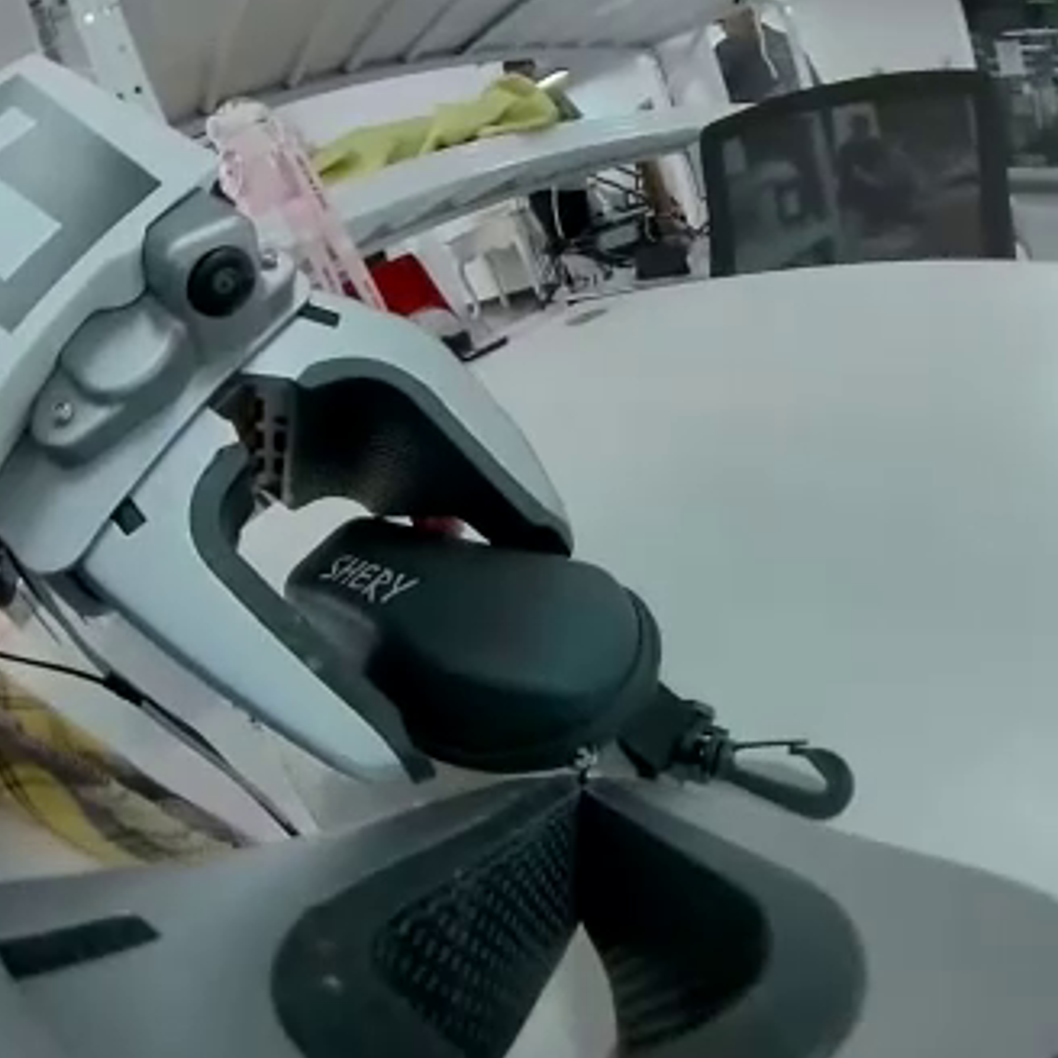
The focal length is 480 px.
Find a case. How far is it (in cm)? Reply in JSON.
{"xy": [475, 637], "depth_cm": 12.0}
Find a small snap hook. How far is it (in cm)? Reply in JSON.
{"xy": [778, 772], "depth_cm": 12.3}
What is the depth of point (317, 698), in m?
0.096
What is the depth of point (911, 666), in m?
0.131
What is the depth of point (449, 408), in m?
0.141
